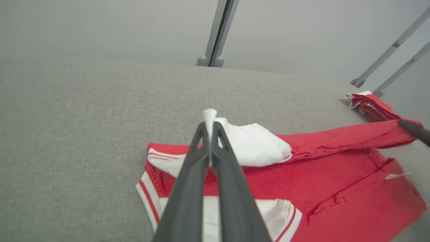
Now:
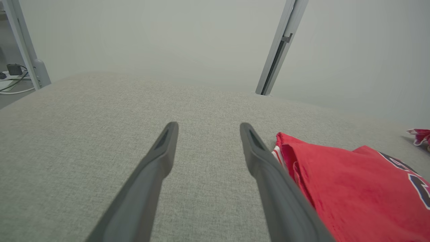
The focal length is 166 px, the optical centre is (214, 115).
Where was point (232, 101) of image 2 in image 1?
[183, 89]
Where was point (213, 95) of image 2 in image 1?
[156, 84]
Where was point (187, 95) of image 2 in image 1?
[120, 91]
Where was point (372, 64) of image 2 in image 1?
[315, 19]
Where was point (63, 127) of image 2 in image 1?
out of view
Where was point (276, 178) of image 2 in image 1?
on the gripper
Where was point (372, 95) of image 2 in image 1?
[312, 50]
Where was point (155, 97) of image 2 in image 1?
[73, 106]
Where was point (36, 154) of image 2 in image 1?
out of view
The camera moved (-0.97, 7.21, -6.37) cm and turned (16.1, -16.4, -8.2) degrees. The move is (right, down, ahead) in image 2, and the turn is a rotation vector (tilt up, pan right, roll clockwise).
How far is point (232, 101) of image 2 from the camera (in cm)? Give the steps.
Match in image 1: (183, 89)
Lens distortion: small
Without the rotation = (183, 89) rotated by (-16.1, 16.4, 8.2) degrees = (232, 135)
Parallax in y = 135 - 101 = 34 px
Pixels from centre = 135 - 115 = 20 px
Depth = (focal length · move down - pixels from centre · move ahead) / parallax = (166 · 7.21 - 20 · (-6.37)) / 34 = (1196.86 - (-127.4)) / 34 = 1324.26 / 34 = 38.9 cm
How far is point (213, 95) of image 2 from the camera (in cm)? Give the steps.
Match in image 1: (156, 84)
Lens distortion: small
Without the rotation = (156, 84) rotated by (-16.1, 16.4, 8.2) degrees = (208, 127)
Parallax in y = 127 - 95 = 32 px
Pixels from centre = 127 - 115 = 12 px
Depth = (focal length · move down - pixels from centre · move ahead) / parallax = (166 · 7.21 - 12 · (-6.37)) / 32 = (1196.86 - (-76.44)) / 32 = 1273.3 / 32 = 39.8 cm
